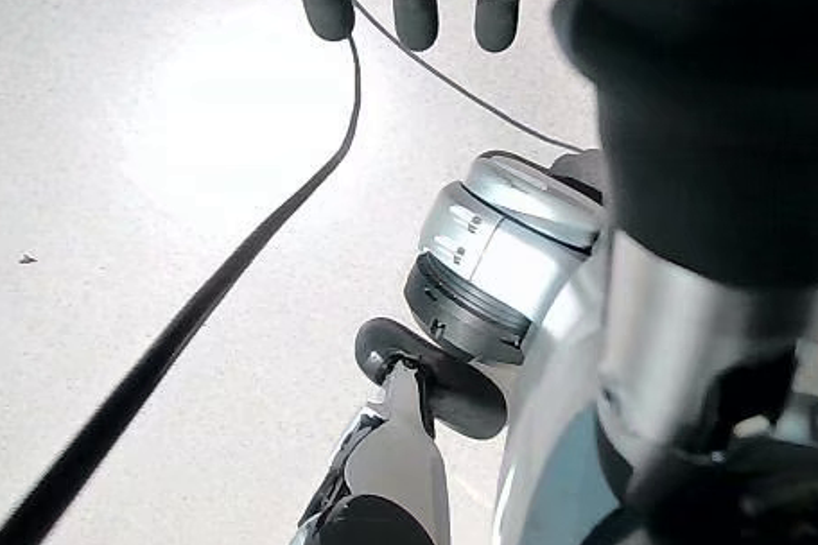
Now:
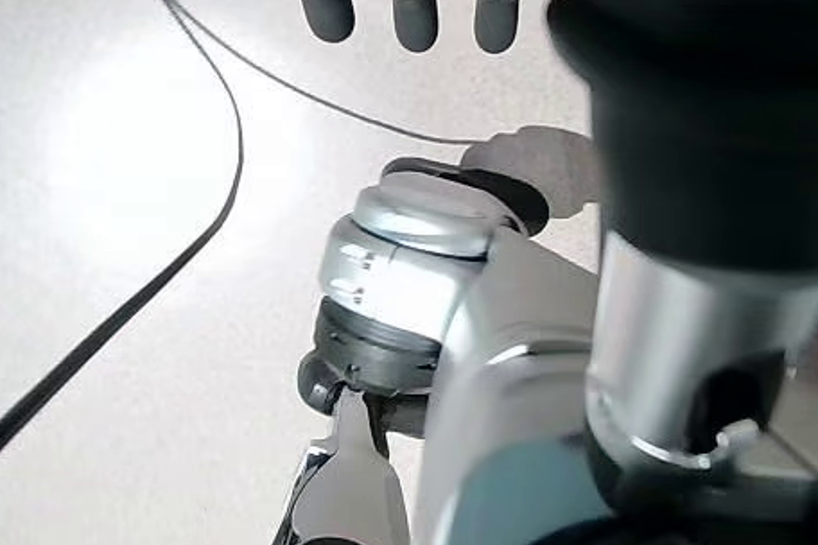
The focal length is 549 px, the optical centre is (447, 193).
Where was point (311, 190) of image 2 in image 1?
[408, 161]
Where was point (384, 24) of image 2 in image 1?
hidden
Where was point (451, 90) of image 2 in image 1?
[567, 88]
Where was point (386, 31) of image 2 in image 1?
hidden
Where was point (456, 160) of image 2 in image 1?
[557, 160]
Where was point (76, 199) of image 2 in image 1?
[194, 126]
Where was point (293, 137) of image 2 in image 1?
[402, 106]
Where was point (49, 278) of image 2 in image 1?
[155, 194]
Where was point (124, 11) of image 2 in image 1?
out of view
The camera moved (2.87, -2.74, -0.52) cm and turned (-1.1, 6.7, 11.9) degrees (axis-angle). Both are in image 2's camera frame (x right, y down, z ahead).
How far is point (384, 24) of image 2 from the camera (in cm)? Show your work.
Match in image 1: hidden, so can't triangulate
Depth by eye ≈ 60.4 cm
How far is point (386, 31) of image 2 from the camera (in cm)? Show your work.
Match in image 1: hidden, so can't triangulate
Depth by eye ≈ 60.5 cm
